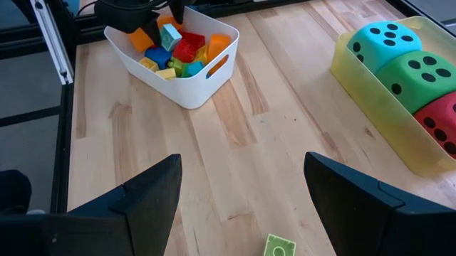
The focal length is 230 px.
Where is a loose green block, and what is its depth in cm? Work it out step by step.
Location: (278, 246)
Edge pixels: (265, 244), (296, 244)
Apparent size = 296 - 265 = 31 px
Physical size ≈ 3.4 cm
Distance = focal length × physical size / apparent size = 230 × 3.4 / 31 = 25.2 cm
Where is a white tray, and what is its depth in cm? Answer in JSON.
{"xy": [187, 91], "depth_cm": 34.2}
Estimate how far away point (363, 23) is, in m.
0.516
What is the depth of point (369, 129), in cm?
36.4
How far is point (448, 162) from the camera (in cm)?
27.0
